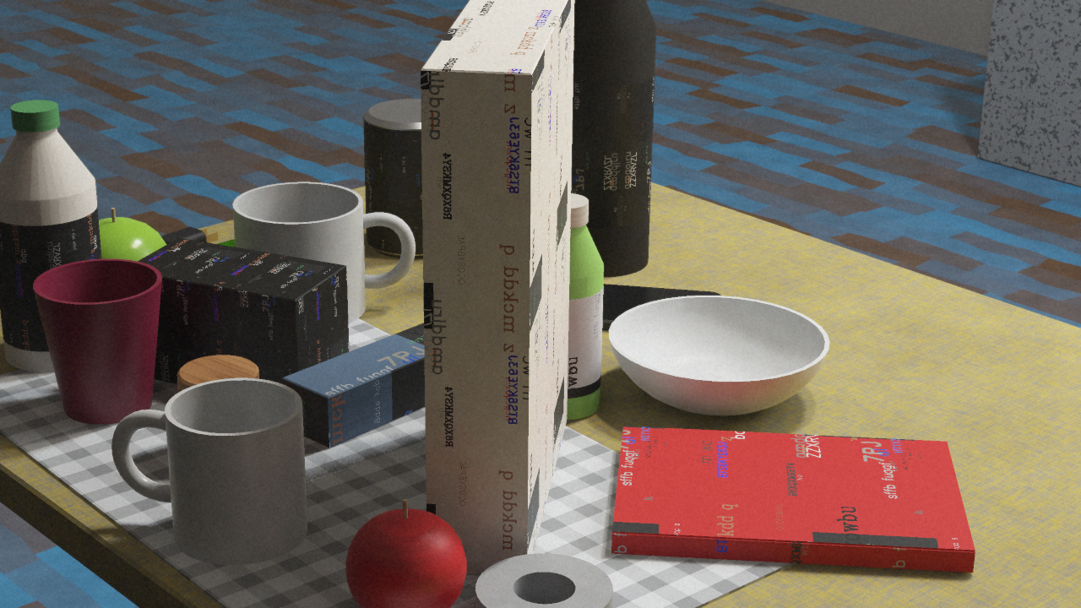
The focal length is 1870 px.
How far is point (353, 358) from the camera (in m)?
1.188
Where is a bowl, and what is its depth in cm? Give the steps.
Pixel: (718, 352)
Edge pixels: (615, 355), (826, 355)
Span in the image = 826 - 615 = 211 px
Real span ~ 14.0 cm
Distance = focal length * real span / span in the image = 1870 * 14.0 / 211 = 124.1 cm
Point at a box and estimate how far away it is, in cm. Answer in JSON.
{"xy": [497, 268], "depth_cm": 94.0}
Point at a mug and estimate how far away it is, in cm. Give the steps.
Pixel: (227, 473)
Edge pixels: (205, 383), (212, 562)
Span in the image = sqrt((212 - 205)**2 + (562 - 383)**2) = 179 px
Real span ~ 10.2 cm
Distance = focal length * real span / span in the image = 1870 * 10.2 / 179 = 106.6 cm
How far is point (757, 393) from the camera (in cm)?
115.9
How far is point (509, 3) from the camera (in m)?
1.036
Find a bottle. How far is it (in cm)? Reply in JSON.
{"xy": [40, 225], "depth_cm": 120.9}
